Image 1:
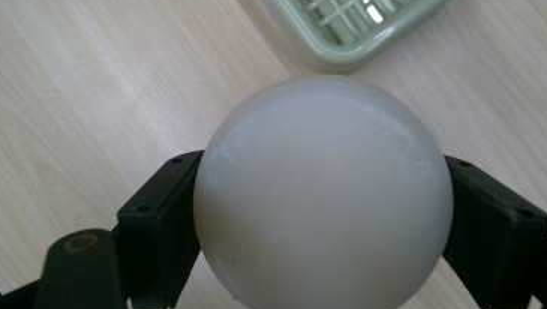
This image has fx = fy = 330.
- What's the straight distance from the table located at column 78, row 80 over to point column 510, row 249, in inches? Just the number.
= 8.2
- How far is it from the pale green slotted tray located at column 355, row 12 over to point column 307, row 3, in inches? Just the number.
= 1.0
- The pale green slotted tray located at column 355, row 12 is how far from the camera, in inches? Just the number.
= 6.3
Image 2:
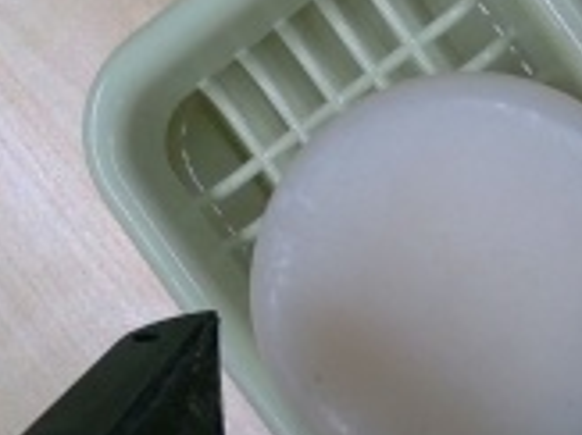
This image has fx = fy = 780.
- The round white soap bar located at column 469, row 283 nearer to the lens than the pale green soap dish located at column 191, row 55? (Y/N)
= Y
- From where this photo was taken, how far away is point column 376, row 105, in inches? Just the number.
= 4.5
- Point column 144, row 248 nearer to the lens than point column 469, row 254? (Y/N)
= N
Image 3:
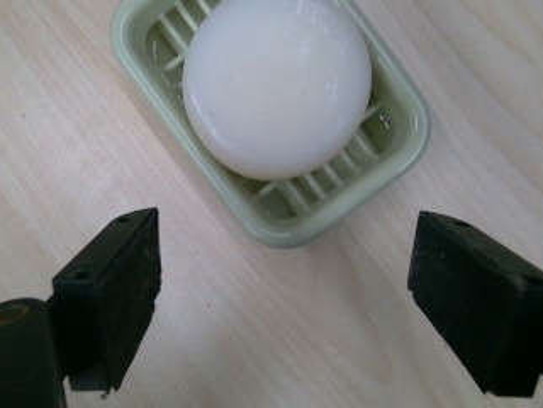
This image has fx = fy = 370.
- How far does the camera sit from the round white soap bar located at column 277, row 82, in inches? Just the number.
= 4.8
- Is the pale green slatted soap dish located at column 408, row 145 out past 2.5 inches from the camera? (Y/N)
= Y
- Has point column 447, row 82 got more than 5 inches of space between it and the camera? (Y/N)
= Y
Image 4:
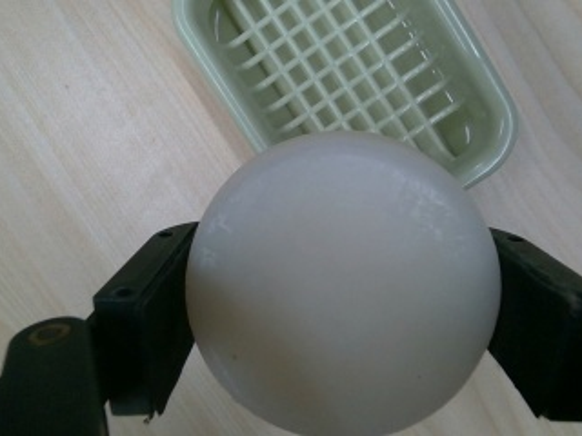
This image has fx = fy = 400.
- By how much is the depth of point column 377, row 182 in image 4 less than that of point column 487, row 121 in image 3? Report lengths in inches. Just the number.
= 3.9
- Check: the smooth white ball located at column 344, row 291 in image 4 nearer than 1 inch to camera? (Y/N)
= N
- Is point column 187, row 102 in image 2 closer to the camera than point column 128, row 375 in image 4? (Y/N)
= N
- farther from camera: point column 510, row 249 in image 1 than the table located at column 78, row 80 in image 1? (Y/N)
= N
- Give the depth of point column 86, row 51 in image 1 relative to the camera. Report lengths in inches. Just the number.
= 7.2
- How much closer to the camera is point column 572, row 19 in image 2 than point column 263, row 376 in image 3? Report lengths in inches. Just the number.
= 2.4
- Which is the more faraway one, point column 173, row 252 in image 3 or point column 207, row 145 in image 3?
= point column 173, row 252 in image 3
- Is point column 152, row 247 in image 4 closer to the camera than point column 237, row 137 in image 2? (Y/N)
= Y
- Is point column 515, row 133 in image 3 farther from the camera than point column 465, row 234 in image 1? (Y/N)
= Y
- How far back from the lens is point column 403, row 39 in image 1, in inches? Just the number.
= 6.7
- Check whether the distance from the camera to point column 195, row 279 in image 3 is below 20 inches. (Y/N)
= Y
